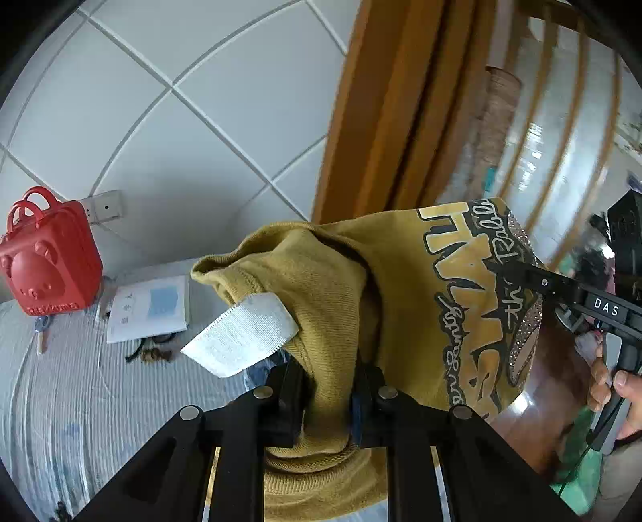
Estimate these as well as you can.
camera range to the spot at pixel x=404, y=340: 0.13 meters
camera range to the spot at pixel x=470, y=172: 0.78 meters
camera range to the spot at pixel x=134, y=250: 0.59 meters
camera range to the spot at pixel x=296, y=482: 0.08 meters
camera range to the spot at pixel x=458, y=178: 0.78 meters
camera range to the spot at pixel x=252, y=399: 0.07 meters
